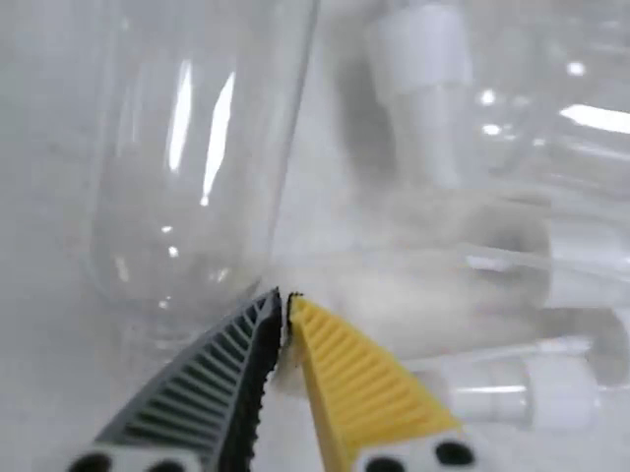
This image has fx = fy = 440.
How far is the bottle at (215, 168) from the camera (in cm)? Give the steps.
Real size ≈ 5.3 cm
Edges: (95, 156), (283, 176)
Size in pixels = √((283 − 95)² + (176 − 156)²) = 189 px
Distance = focal length × real size ÷ size in pixels = 440 × 5.3 ÷ 189 = 12.3 cm
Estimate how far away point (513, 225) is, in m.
0.13
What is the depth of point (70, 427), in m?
0.14
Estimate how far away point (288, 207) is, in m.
0.13
